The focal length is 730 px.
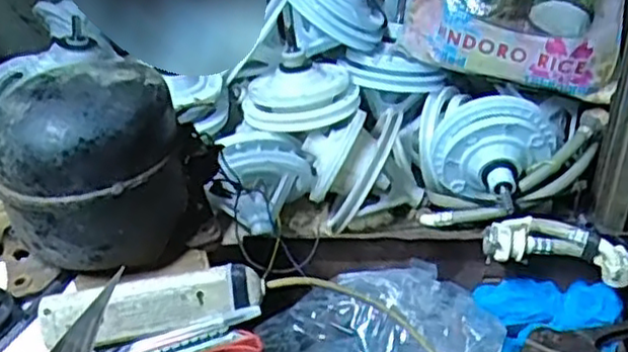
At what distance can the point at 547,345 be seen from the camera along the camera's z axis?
30.22 inches

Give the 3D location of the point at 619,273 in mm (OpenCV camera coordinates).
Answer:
(328, 105, 776)

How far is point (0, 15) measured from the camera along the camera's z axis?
114.6 centimetres

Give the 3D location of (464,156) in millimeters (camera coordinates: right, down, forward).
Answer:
(178, -23, 859)

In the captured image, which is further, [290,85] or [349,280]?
[290,85]

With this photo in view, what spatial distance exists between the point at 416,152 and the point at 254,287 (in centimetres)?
42.9

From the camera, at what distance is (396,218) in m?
0.932

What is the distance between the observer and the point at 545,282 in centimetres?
84.8

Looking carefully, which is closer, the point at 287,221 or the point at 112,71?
the point at 112,71

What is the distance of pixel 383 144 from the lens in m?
0.839

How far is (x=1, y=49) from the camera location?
1.187m

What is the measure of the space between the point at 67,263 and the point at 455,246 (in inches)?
17.29

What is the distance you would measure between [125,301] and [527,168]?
1.610 ft

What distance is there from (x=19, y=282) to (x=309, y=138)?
38.4 cm

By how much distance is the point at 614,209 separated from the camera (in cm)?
96.1

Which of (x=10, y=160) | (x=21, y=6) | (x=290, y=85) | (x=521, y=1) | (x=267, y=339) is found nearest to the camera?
(x=10, y=160)

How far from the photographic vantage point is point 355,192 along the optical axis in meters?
0.867

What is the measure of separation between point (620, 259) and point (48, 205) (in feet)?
1.916

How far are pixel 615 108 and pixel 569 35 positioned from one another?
0.109 m

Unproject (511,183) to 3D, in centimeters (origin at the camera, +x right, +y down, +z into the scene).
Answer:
(22.8, 0.9, 83.7)

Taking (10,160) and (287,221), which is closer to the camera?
(10,160)

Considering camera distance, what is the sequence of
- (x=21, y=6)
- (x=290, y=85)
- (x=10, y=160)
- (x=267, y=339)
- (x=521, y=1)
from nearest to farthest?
(x=10, y=160)
(x=267, y=339)
(x=521, y=1)
(x=290, y=85)
(x=21, y=6)

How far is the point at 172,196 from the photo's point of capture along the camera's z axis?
2.179 ft
